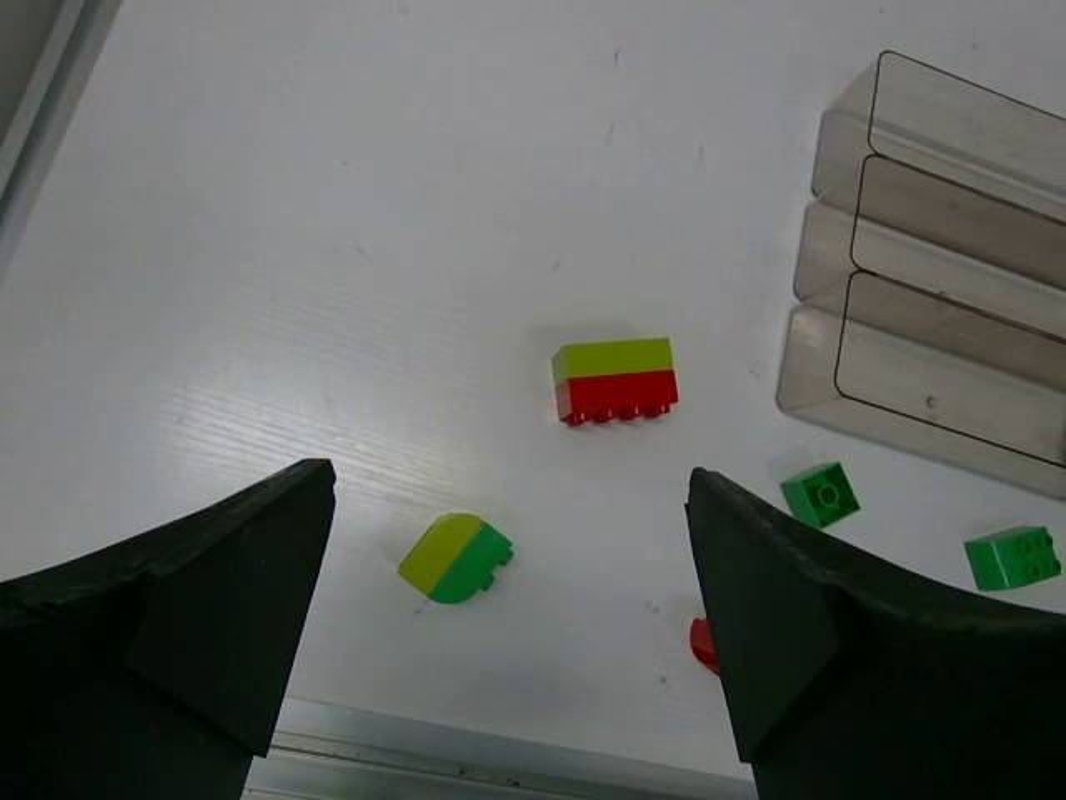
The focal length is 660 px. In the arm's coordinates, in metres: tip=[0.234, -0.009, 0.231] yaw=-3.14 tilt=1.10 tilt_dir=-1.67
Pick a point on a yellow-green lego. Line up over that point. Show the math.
Yellow-green lego: at (457, 554)
Where the gripper would land: (445, 514)
Offset right in the image ≈ 0.007 m
Offset up in the image ≈ -0.020 m
Image right, in the arm's axes = (cos(yaw), sin(yaw)) = (cos(-3.14), sin(-3.14)) = (-1.000, -0.002)
Image up, in the arm's axes = (-sin(yaw), cos(yaw)) = (0.002, -1.000)
Move = offset right × image right + offset up × image up = 0.007 × (-1.000, -0.002) + (-0.020) × (0.002, -1.000) = (-0.007, 0.020) m
New position = tip + move = (0.234, -0.009) + (-0.007, 0.020) = (0.227, 0.011) m
Length of the move = √((-0.007)² + 0.020²) = 0.021 m
Already lined up (within 0.02 m)? 0.021 ≥ 0.02, so no
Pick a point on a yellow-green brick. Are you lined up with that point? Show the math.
Yellow-green brick: at (593, 359)
Where the gripper would land: (445, 514)
Offset right in the image ≈ 0.078 m
Offset up in the image ≈ 0.087 m
Image right, in the arm's axes = (cos(yaw), sin(yaw)) = (cos(-3.14), sin(-3.14)) = (-1.000, -0.002)
Image up, in the arm's axes = (-sin(yaw), cos(yaw)) = (0.002, -1.000)
Move = offset right × image right + offset up × image up = 0.078 × (-1.000, -0.002) + 0.087 × (0.002, -1.000) = (-0.078, -0.087) m
New position = tip + move = (0.234, -0.009) + (-0.078, -0.087) = (0.156, -0.096) m
Length of the move = √((-0.078)² + (-0.087)²) = 0.117 m
Lined up (within 0.02 m)? 0.117 ≥ 0.02, so no
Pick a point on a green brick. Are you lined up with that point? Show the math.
Green brick: at (1016, 557)
Where the gripper would land: (445, 514)
Offset right in the image ≈ 0.361 m
Offset up in the image ≈ -0.021 m
Image right, in the arm's axes = (cos(yaw), sin(yaw)) = (cos(-3.14), sin(-3.14)) = (-1.000, -0.002)
Image up, in the arm's axes = (-sin(yaw), cos(yaw)) = (0.002, -1.000)
Move = offset right × image right + offset up × image up = 0.361 × (-1.000, -0.002) + (-0.021) × (0.002, -1.000) = (-0.361, 0.020) m
New position = tip + move = (0.234, -0.009) + (-0.361, 0.020) = (-0.127, 0.011) m
Length of the move = √((-0.361)² + 0.020²) = 0.362 m
Lined up (within 0.02 m)? 0.362 ≥ 0.02, so no
